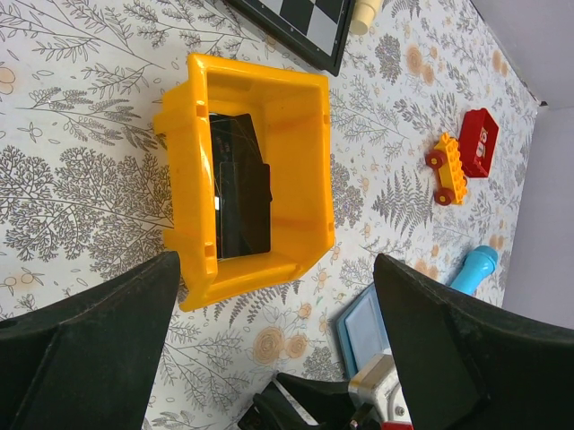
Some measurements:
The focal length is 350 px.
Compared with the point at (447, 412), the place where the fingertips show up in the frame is higher.
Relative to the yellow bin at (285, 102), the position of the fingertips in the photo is lower.
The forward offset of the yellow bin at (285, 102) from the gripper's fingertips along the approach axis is 0.196m.
